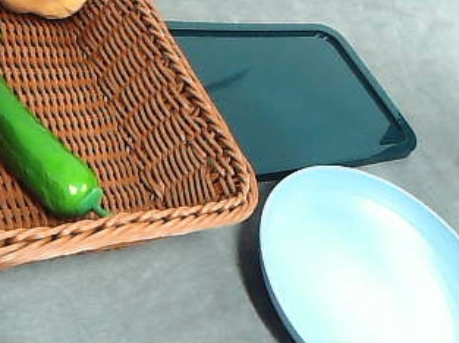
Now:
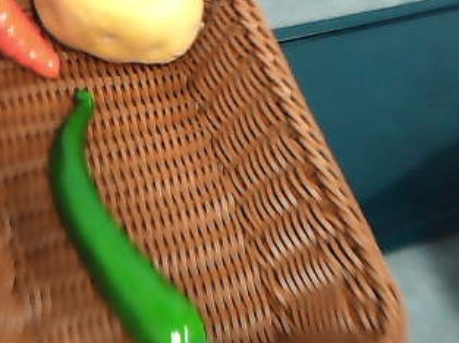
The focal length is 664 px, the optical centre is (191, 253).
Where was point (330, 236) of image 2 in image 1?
[197, 133]
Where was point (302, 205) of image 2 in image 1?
[175, 114]
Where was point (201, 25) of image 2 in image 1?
out of view
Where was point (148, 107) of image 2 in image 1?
[45, 49]
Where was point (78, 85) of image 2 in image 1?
out of view
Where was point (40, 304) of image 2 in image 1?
out of view
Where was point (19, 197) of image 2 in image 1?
out of view
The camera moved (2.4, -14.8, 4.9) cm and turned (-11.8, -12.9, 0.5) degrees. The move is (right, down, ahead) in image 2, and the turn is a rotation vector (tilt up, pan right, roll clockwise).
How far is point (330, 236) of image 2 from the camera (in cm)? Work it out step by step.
Match in image 1: (197, 133)
Lens distortion: small
Without the rotation = (197, 133) rotated by (11.8, 12.9, -0.5) degrees = (353, -23)
Shift in y = -23 - 236 = -259 px
Pixels from centre = -23 - 253 = -276 px
Depth = (focal length · move down - pixels from centre · move ahead) / shift = (664 · (-14.8) - (-276) · 4.9) / (-259) = (-9827.2 - (-1352.4)) / (-259) = -8474.8 / (-259) = 32.7 cm
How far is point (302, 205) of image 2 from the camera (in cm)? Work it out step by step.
Match in image 1: (175, 114)
Lens distortion: small
Without the rotation = (175, 114) rotated by (11.8, 12.9, -0.5) degrees = (329, -43)
Shift in y = -43 - 205 = -248 px
Pixels from centre = -43 - 253 = -296 px
Depth = (focal length · move down - pixels from centre · move ahead) / shift = (664 · (-14.8) - (-296) · 4.9) / (-248) = (-9827.2 - (-1450.4)) / (-248) = -8376.8 / (-248) = 33.8 cm
